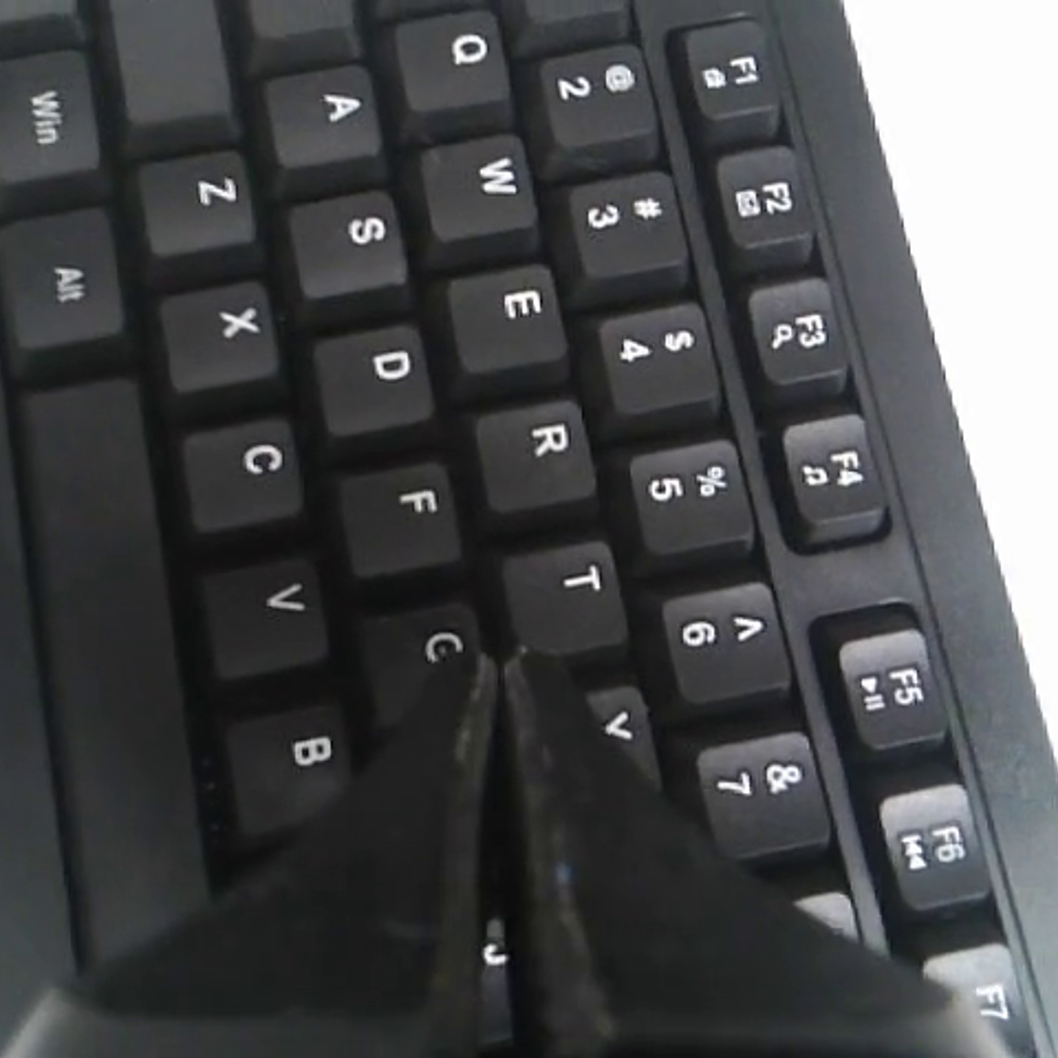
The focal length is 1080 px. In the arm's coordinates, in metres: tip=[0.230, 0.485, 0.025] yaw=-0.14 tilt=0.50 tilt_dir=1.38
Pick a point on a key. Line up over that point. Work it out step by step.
Key: at (58, 276)
Where the gripper would land: (491, 771)
Offset right in the picture ~ -0.059 m
Offset up in the picture ~ 0.063 m
Picture right, in the arm's axes = (cos(yaw), sin(yaw)) = (cos(-0.14), sin(-0.14)) = (0.990, -0.140)
Picture up, in the arm's axes = (-sin(yaw), cos(yaw)) = (0.140, 0.990)
Move = offset right * picture right + offset up * picture up = -0.059 * (0.990, -0.140) + 0.063 * (0.140, 0.990) = (-0.050, 0.071) m
New position = tip + move = (0.230, 0.485) + (-0.050, 0.071) = (0.180, 0.556) m
Length of the move = sqrt((-0.050)**2 + 0.071**2) = 0.087 m
Lined up before moving (within 0.02 m)? 0.087 >= 0.02, so no
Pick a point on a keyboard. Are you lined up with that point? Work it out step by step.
Keyboard: at (342, 347)
Where the gripper would land: (491, 771)
Offset right in the picture ~ -0.021 m
Offset up in the picture ~ 0.055 m
Picture right, in the arm's axes = (cos(yaw), sin(yaw)) = (cos(-0.14), sin(-0.14)) = (0.990, -0.140)
Picture up, in the arm's axes = (-sin(yaw), cos(yaw)) = (0.140, 0.990)
Move = offset right * picture right + offset up * picture up = -0.021 * (0.990, -0.140) + 0.055 * (0.140, 0.990) = (-0.013, 0.057) m
New position = tip + move = (0.230, 0.485) + (-0.013, 0.057) = (0.217, 0.542) m
Length of the move = sqrt((-0.013)**2 + 0.057**2) = 0.058 m
Lined up (within 0.02 m)? 0.058 >= 0.02, so no
